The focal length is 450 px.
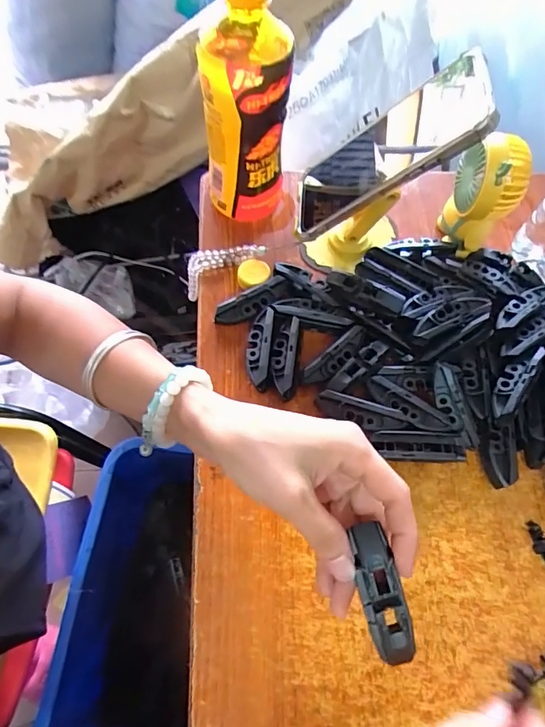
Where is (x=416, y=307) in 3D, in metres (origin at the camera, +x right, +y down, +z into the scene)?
(0.120, -0.046, 0.379)

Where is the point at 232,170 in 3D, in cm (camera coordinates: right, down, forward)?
(-3.5, -16.8, 39.7)

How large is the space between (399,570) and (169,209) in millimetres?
836

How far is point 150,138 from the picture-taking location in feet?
2.231

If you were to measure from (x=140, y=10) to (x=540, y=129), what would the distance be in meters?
0.843

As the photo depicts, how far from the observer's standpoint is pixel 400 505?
23.1 cm

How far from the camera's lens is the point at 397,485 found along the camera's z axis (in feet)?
0.757

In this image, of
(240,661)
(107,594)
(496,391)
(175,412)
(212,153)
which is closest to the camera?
(175,412)

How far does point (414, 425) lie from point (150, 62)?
589 mm

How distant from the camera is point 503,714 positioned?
21.0cm

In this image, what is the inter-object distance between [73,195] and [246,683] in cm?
68.4

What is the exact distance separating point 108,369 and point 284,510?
154 mm

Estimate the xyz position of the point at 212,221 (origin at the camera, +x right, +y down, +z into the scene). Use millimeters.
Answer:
(-59, -139, 447)

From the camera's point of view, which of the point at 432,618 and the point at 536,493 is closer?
the point at 432,618

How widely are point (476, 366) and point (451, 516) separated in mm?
121

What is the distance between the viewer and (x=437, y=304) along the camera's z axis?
376mm

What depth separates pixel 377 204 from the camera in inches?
15.23

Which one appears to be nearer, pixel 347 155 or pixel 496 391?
pixel 496 391

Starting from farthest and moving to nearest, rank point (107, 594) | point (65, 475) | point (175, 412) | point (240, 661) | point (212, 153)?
point (107, 594) → point (65, 475) → point (212, 153) → point (240, 661) → point (175, 412)

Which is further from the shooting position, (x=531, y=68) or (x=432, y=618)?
(x=531, y=68)

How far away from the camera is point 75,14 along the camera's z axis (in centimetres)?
100.9

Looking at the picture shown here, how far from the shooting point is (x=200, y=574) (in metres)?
0.317

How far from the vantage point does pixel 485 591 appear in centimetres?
32.2
